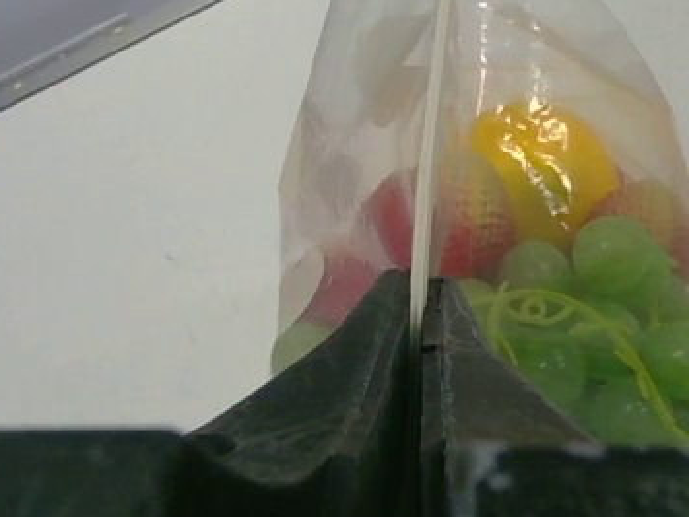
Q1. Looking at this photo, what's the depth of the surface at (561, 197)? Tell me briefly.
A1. Somewhere near 7.9 inches.

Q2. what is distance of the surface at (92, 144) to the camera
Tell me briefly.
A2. About 25.3 inches.

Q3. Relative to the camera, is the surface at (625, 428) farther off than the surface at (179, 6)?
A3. nope

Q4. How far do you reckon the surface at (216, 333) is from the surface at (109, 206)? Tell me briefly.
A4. Around 5.4 inches.

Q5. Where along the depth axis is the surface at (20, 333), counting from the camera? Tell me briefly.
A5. Maybe 23.6 inches.

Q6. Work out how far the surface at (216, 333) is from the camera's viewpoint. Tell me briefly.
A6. 21.5 inches from the camera.

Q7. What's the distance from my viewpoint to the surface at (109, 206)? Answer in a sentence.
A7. Its depth is about 24.2 inches.

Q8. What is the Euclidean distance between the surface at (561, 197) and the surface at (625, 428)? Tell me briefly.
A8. roughly 2.2 inches

